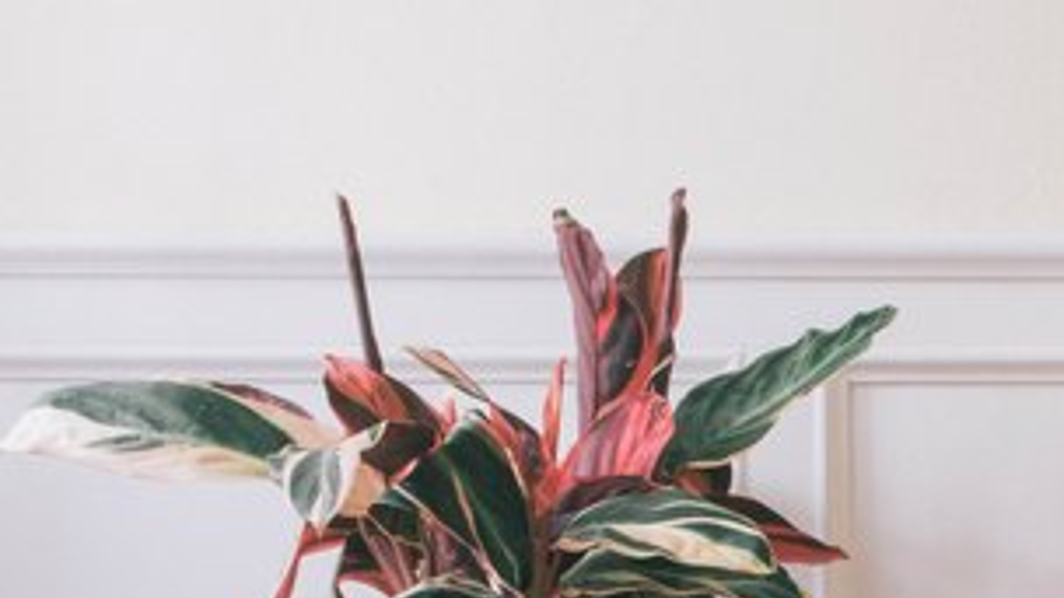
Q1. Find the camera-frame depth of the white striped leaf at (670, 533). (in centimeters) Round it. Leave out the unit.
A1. 165

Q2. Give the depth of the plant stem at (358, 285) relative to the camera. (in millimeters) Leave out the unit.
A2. 1748

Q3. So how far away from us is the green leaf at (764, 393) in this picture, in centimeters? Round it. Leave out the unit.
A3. 177

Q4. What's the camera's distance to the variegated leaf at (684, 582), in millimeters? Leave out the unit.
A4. 1708

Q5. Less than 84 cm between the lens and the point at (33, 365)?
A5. No.

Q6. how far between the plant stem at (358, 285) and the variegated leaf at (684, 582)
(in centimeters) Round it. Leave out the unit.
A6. 24

